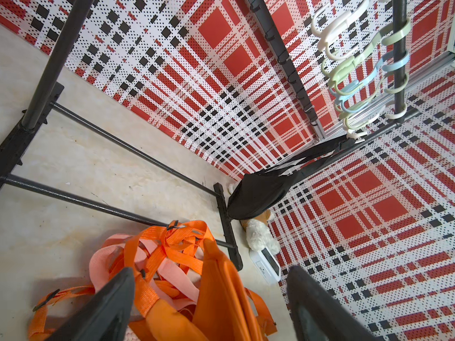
Quick one: lateral offset from the jaws to the orange bag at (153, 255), in mm? 102 mm to the left
how far forward must the claw go to be level with the orange bag
(Unit: mm) 180 mm
